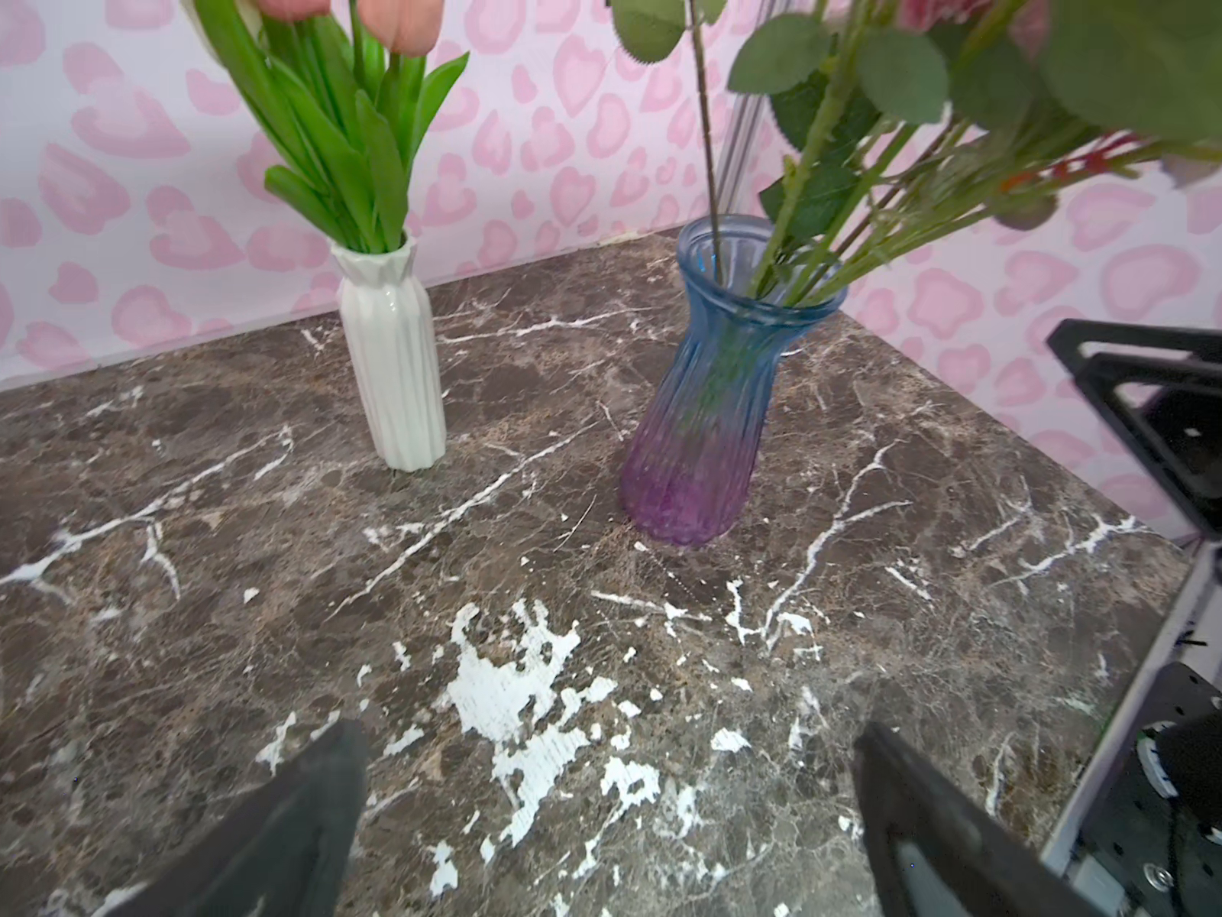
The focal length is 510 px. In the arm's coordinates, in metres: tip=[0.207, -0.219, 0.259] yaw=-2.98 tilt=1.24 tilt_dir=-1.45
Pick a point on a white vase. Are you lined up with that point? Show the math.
White vase: at (382, 294)
Where the gripper would land if it went straight down: (541, 902)
Error right in the picture ~ -0.134 m
Error up in the picture ~ 0.269 m
Picture right, in the arm's axes = (cos(yaw), sin(yaw)) = (cos(-2.98), sin(-2.98)) = (-0.987, -0.161)
Picture up, in the arm's axes = (-sin(yaw), cos(yaw)) = (0.161, -0.987)
Move = error right * picture right + error up * picture up = -0.134 * (-0.987, -0.161) + 0.269 * (0.161, -0.987) = (0.176, -0.244) m
Target = tip + move = (0.207, -0.219) + (0.176, -0.244) = (0.383, -0.463) m
Distance to move = sqrt(0.176**2 + (-0.244)**2) = 0.301 m
Lined up (within 0.02 m)? 0.301 >= 0.02, so no
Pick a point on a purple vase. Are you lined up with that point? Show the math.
Purple vase: at (693, 447)
Where the gripper would land if it went straight down: (541, 902)
Error right in the picture ~ 0.080 m
Error up in the picture ~ 0.223 m
Picture right, in the arm's axes = (cos(yaw), sin(yaw)) = (cos(-2.98), sin(-2.98)) = (-0.987, -0.161)
Picture up, in the arm's axes = (-sin(yaw), cos(yaw)) = (0.161, -0.987)
Move = error right * picture right + error up * picture up = 0.080 * (-0.987, -0.161) + 0.223 * (0.161, -0.987) = (-0.043, -0.233) m
Target = tip + move = (0.207, -0.219) + (-0.043, -0.233) = (0.164, -0.452) m
Distance to move = sqrt((-0.043)**2 + (-0.233)**2) = 0.237 m
Lined up (within 0.02 m)? 0.237 >= 0.02, so no
